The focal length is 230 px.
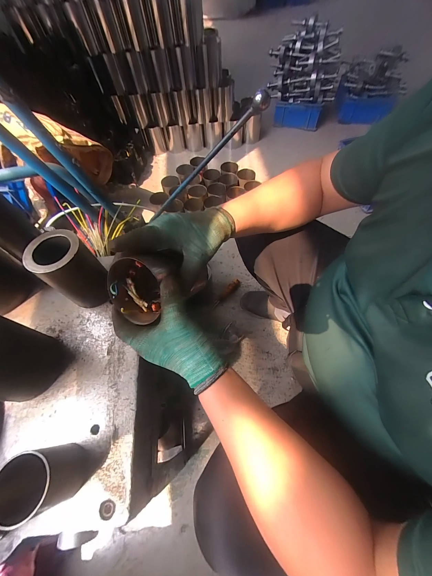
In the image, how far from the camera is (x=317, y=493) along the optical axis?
0.227 m

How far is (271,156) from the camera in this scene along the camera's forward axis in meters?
1.390

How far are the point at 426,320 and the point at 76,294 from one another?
1.625 feet

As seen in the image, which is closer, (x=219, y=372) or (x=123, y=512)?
(x=219, y=372)

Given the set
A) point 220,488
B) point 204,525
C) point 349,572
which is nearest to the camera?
point 349,572

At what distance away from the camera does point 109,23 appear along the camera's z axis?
1.103 metres

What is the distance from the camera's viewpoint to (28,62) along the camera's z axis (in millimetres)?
993

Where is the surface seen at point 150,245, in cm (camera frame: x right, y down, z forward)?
(-8.9, -5.7, 30.9)

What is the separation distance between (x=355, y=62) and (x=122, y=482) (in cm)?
213.6

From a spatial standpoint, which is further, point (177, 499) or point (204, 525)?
point (177, 499)

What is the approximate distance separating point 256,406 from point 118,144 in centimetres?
144.6

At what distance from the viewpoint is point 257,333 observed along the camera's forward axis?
874 mm

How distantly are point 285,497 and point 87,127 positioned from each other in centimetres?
153.2

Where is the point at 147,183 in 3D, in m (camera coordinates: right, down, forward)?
(-0.402, -0.612, 1.348)

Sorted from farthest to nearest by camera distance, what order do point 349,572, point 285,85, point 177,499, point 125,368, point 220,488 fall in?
point 285,85, point 177,499, point 125,368, point 220,488, point 349,572

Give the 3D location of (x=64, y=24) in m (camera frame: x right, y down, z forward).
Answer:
(-0.687, -1.196, 1.042)

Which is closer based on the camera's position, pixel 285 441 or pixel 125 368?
pixel 285 441

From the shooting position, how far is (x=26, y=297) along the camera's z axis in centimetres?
48.6

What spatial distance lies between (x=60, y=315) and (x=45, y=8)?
1460 mm

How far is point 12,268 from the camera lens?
474mm

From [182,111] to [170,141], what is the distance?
18.7 cm

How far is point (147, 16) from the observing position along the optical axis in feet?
3.602

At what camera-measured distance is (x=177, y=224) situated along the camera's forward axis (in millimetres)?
308
